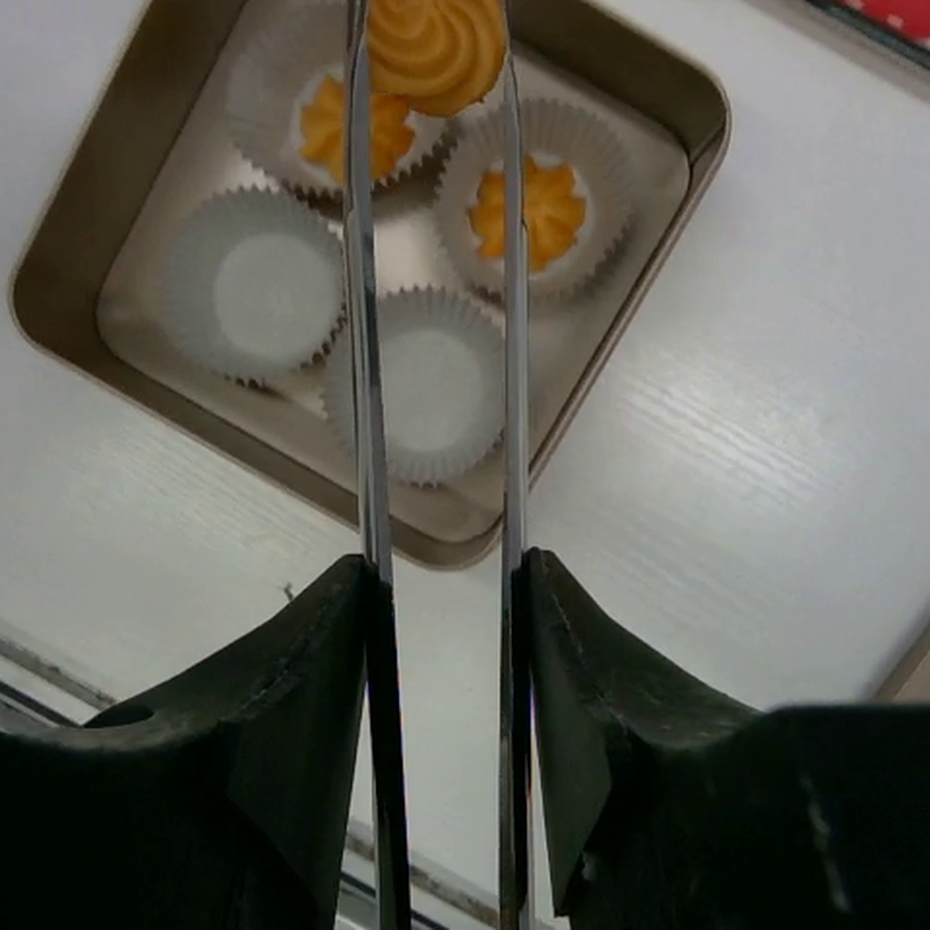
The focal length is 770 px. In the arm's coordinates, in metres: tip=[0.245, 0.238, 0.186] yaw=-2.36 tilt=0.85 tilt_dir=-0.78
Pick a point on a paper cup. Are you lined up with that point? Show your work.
Paper cup: at (440, 347)
Spot straight below the gripper: (473, 511)
Error right in the image ≈ -0.011 m
Error up in the image ≈ 0.063 m
Image right, in the arm's axes = (cos(yaw), sin(yaw)) = (cos(-2.36), sin(-2.36)) = (-0.710, -0.704)
Image up, in the arm's axes = (-sin(yaw), cos(yaw)) = (0.704, -0.710)
Move = error right × image right + error up × image up = -0.011 × (-0.710, -0.704) + 0.063 × (0.704, -0.710) = (0.052, -0.037) m
Goal = tip + move = (0.245, 0.238) + (0.052, -0.037) = (0.297, 0.201) m
Distance to move = √(0.052² + (-0.037)²) = 0.064 m
Lined up (within 0.02 m)? 0.064 ≥ 0.02, so no
